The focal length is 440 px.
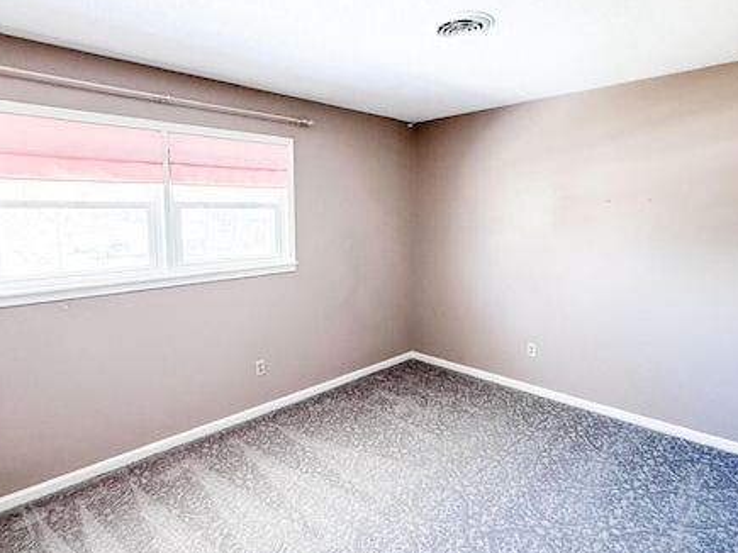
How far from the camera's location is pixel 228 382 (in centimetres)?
308

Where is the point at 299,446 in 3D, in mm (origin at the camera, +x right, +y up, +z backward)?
(-454, -1085, -2858)

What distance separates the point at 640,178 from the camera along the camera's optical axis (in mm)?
3000

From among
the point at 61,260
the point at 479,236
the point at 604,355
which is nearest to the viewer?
the point at 61,260

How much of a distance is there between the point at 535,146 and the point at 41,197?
3.34 m

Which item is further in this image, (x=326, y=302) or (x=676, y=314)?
(x=326, y=302)

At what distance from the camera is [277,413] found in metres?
3.32

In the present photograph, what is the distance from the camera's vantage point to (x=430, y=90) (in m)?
3.09

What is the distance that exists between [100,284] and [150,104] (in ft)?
3.61

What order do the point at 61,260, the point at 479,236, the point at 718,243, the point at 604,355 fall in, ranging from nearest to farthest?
1. the point at 61,260
2. the point at 718,243
3. the point at 604,355
4. the point at 479,236

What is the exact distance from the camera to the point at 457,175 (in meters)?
3.98

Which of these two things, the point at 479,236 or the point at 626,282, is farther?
the point at 479,236

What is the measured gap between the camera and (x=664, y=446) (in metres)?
2.90

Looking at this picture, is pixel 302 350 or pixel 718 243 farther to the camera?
pixel 302 350

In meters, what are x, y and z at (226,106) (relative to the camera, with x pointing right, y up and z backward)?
(-0.97, 1.16, -2.86)

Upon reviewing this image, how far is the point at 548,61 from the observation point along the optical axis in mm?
2530

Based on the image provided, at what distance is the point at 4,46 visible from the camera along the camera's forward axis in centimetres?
201

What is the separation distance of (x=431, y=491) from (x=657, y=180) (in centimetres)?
243

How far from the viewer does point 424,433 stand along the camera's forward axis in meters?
3.05

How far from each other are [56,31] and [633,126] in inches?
135

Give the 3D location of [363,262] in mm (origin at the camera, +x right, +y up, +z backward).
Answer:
(-56, 141, -3948)

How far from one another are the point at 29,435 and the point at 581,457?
3.11 metres

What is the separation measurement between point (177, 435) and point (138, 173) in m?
1.67
